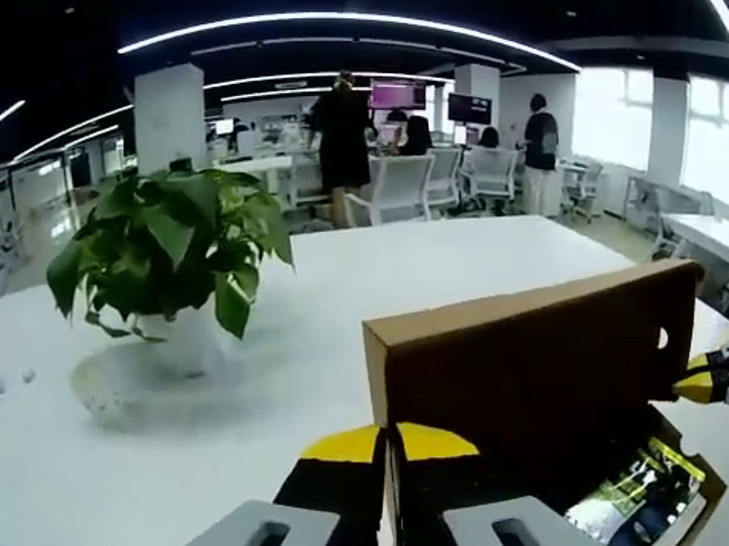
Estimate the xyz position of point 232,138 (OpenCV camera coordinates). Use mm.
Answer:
(-2386, -2396, 5060)

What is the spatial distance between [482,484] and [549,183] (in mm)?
4042

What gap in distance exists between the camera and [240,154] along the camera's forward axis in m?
4.822

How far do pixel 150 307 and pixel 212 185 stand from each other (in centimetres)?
15.7

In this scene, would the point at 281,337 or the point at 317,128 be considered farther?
the point at 317,128

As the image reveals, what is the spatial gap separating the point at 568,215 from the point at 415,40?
12.724ft

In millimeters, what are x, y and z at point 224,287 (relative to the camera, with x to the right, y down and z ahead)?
(-152, 15, 326)

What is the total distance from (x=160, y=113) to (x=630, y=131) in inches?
297.95

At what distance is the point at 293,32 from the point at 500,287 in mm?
5175

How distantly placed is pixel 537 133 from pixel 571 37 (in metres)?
2.728

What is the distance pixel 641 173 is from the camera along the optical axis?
343.1 cm

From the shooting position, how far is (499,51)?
4538 millimetres

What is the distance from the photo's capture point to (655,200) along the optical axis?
3.148 meters

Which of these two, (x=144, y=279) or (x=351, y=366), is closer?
(x=144, y=279)

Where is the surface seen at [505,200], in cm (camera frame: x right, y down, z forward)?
(157.5, -83.0, 332.6)

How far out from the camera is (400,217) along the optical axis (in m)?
2.237

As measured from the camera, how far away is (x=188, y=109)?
424.7cm

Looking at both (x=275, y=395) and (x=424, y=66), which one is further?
(x=424, y=66)

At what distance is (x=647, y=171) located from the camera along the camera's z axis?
3.331 metres

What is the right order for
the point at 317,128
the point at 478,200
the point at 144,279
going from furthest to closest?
1. the point at 478,200
2. the point at 317,128
3. the point at 144,279

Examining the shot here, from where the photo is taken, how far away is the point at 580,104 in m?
4.244

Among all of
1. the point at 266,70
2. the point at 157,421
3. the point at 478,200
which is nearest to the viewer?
the point at 157,421

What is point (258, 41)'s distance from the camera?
384.7 centimetres
